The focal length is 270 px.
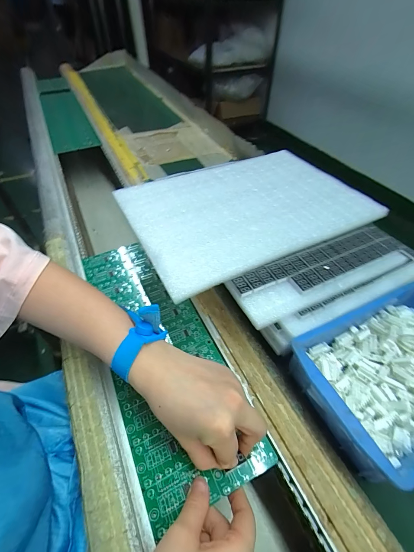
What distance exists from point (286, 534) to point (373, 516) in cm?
13.6

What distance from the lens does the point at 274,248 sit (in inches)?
12.07

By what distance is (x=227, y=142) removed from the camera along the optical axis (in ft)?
2.311

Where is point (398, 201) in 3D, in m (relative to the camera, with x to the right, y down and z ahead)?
(1.160, -0.452, 1.625)

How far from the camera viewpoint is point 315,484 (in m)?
0.240

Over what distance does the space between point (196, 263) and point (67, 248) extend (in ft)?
0.894

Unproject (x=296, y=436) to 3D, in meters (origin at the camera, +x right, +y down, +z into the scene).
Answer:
(0.088, 0.159, 0.265)

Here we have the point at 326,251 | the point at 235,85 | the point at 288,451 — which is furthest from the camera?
the point at 235,85

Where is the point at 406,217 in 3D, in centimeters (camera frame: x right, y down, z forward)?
(123.1, -36.0, 165.7)

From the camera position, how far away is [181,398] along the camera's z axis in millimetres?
219

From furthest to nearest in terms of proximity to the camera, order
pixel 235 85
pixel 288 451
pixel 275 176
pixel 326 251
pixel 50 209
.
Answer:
pixel 235 85, pixel 50 209, pixel 275 176, pixel 326 251, pixel 288 451

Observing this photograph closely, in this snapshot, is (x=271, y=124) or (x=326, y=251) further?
(x=271, y=124)

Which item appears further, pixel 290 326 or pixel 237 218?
pixel 237 218

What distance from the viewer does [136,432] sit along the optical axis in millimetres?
278

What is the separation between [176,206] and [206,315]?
153mm

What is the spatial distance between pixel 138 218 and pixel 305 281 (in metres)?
0.217

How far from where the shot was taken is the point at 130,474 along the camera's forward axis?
9.85 inches

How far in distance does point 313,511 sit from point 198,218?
31.9cm

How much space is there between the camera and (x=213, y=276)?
281 mm

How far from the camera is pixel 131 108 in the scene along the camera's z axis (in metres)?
1.174

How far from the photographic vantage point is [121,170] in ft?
2.075

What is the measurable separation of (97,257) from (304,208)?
1.077ft

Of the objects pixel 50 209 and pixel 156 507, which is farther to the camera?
pixel 50 209
